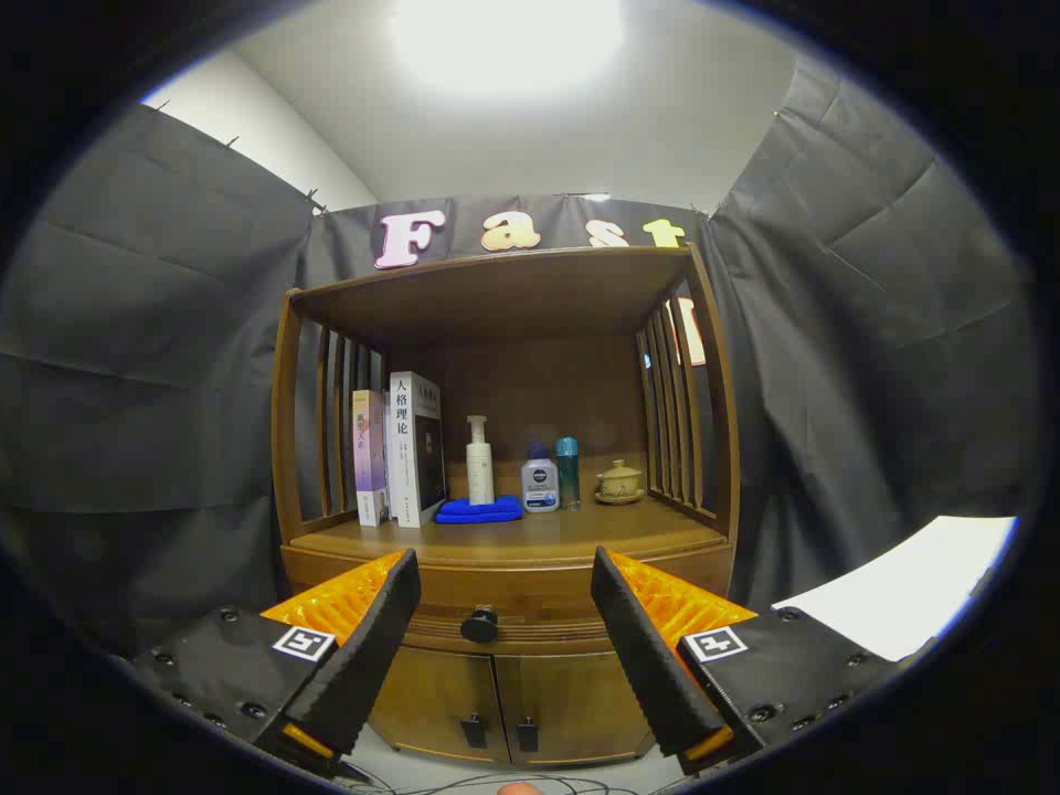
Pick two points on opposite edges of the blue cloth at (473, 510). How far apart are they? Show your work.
Physical size ≈ 13.0 cm
Endpoints: (439, 514), (520, 506)
Apparent size = sqrt((520 - 439)^2 + (514 - 506)^2) = 81 px
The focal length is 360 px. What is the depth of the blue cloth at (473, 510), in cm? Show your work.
Distance = focal length * physical size / apparent size = 360 * 13.0 / 81 = 57.8 cm
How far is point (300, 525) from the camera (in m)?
0.410
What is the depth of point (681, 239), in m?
1.742
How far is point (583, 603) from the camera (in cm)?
32.9
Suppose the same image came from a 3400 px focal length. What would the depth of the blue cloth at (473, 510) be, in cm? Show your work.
Distance = focal length * physical size / apparent size = 3400 * 13.0 / 81 = 545.7 cm
